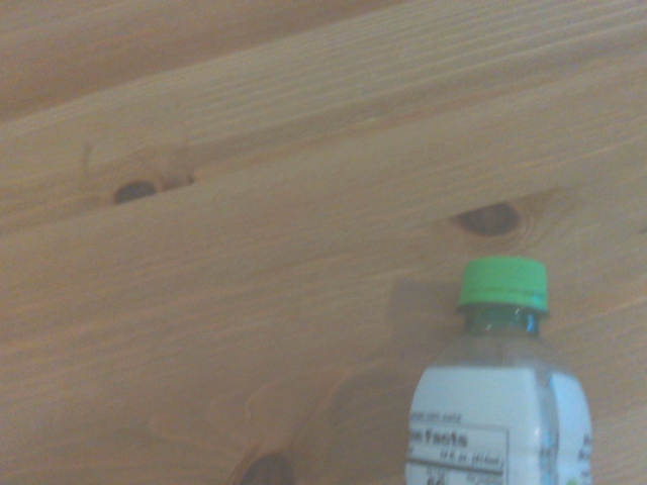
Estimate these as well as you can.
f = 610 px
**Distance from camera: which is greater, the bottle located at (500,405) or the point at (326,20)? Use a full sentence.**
For the bottle located at (500,405) versus the point at (326,20), the deeper object is the point at (326,20).

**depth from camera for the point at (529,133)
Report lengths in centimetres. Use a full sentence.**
From the lens, the point at (529,133) is about 26 centimeters away.

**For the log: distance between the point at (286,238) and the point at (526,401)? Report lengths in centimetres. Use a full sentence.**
A string stretched from the point at (286,238) to the point at (526,401) would measure 12 centimeters.

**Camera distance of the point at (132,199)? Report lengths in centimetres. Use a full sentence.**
Measured from the camera, the point at (132,199) is 27 centimeters away.

